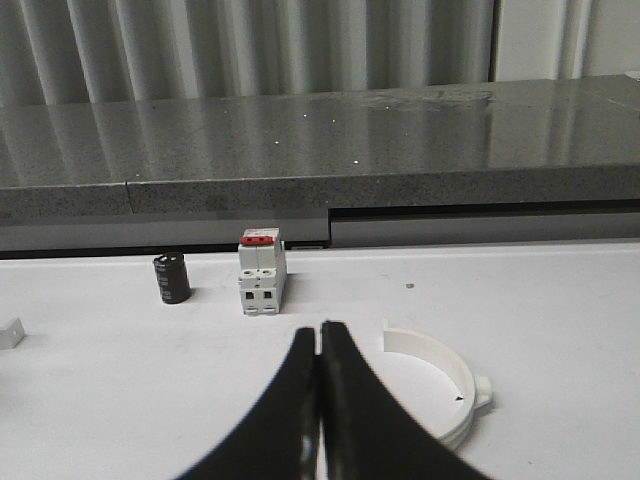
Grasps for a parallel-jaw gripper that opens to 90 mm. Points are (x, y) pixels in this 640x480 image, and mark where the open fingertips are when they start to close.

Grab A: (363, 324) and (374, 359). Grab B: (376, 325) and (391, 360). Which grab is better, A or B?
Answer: B

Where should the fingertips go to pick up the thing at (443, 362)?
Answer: [[434, 376], [475, 372]]

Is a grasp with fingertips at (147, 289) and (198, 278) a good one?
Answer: Yes

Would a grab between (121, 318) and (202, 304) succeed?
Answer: No

